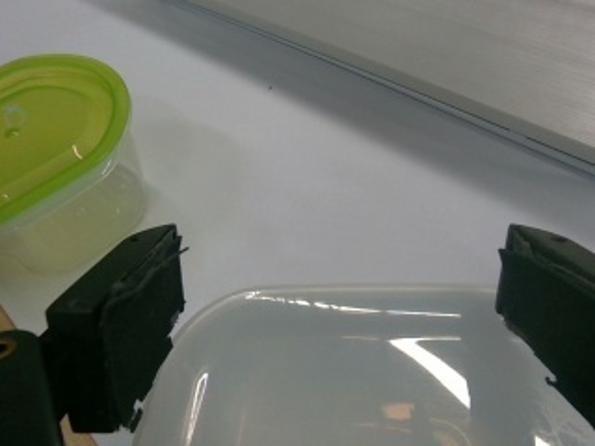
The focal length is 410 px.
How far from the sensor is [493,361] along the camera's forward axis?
0.533 ft

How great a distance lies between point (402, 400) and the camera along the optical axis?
0.158 metres

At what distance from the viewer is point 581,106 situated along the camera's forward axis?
21.5cm

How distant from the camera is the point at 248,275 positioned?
196 mm

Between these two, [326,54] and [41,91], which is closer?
[41,91]

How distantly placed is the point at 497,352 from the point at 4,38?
429 mm

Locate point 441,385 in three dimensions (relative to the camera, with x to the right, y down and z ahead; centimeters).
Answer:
(5.7, 6.5, 15.9)

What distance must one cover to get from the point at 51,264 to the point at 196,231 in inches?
2.98

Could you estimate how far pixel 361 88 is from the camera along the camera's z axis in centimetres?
26.4

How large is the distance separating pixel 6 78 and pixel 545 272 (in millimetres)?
236

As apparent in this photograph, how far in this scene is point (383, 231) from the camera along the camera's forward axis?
202 millimetres

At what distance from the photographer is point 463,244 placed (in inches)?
7.61

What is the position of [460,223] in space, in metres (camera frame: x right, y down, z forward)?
(0.081, 0.000, 0.200)

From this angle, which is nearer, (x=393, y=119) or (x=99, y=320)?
(x=99, y=320)

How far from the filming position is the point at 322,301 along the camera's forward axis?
18.4cm

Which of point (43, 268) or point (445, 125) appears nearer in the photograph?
point (43, 268)

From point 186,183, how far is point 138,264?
0.532 feet
